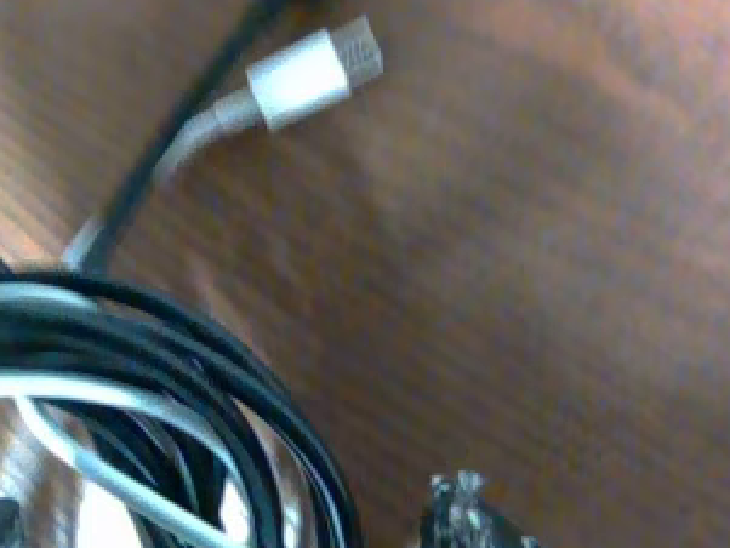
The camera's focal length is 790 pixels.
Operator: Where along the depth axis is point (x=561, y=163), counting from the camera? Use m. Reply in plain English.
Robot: In this image, the depth of point (x=561, y=163) is roughly 0.138 meters.
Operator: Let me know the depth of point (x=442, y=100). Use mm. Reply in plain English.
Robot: The camera sees point (x=442, y=100) at a depth of 143 millimeters.
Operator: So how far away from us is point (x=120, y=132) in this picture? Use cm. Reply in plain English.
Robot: Point (x=120, y=132) sits 15.5 centimeters from the camera.
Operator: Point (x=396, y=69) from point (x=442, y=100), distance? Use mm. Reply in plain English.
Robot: A straight line from point (x=396, y=69) to point (x=442, y=100) would be 11 millimeters long.
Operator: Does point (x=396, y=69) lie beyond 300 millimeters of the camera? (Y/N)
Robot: N
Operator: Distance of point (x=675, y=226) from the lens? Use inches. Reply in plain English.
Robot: The range from the camera to point (x=675, y=226) is 5.2 inches.
